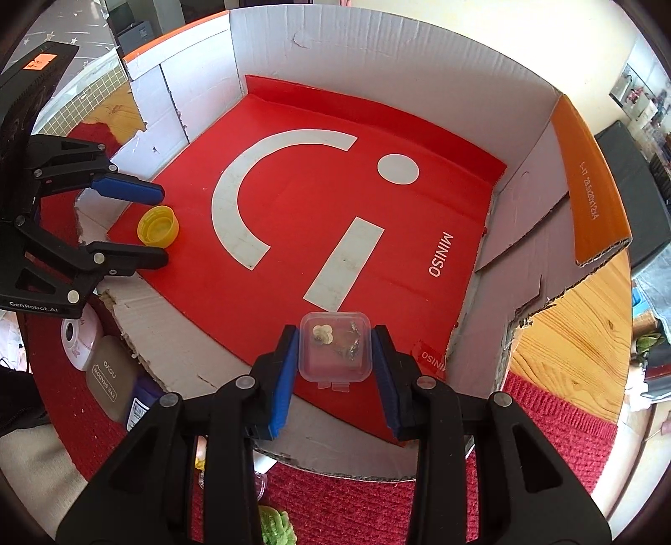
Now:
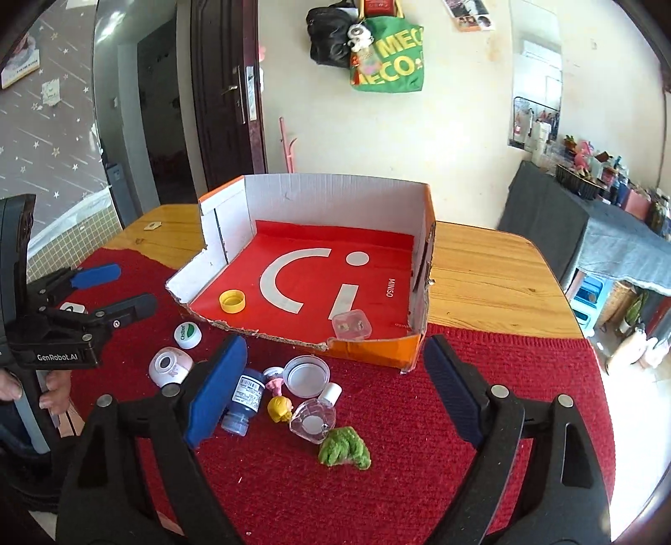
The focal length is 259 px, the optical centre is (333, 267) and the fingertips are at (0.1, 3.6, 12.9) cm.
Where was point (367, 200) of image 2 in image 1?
[441, 77]
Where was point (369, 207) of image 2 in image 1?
[441, 89]
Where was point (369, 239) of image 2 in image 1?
[427, 140]
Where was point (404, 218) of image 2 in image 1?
[502, 131]
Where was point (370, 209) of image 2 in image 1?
[442, 92]
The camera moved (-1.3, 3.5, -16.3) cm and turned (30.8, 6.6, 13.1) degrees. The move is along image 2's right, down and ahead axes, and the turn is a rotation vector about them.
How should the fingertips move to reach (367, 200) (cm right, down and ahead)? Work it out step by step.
In image 1: (441, 77)
Lens distortion: too large to triangulate
Estimated depth ≈ 35.2 cm
Right of the camera ≈ 4.7 cm
Down from the camera ≈ -9.3 cm
Offset = (right, down, depth) - fingertips = (4.7, -9.3, 35.2) - (0.1, 3.6, 12.9) = (4.6, -12.9, 22.3) cm
Between the fingers? no
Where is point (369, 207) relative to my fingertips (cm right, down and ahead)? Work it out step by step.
In image 1: (441, 89)
Lens distortion: too large to triangulate
Estimated depth ≈ 35.6 cm
Right of the camera ≈ 5.0 cm
Down from the camera ≈ -8.4 cm
Offset = (right, down, depth) - fingertips = (5.0, -8.4, 35.6) - (0.1, 3.6, 12.9) = (4.9, -12.0, 22.7) cm
Between the fingers? no
